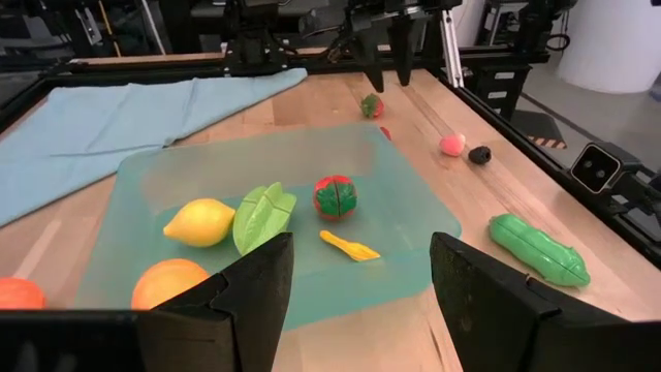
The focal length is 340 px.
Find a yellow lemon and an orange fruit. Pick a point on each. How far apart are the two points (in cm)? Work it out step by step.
Yellow lemon: pixel (198, 226), depth ≈ 28.8 cm
Orange fruit: pixel (176, 274), depth ≈ 22.4 cm
Difference in the image plane ≈ 2.7 cm
Depth difference = 28.8 − 22.4 = 6.4 cm
Total distance = √(difference in the image plane² + depth difference²) = √(2.7² + 6.4²) = 6.9 cm
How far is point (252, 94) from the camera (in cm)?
57.3
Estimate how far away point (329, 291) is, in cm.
22.9
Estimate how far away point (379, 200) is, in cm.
36.5
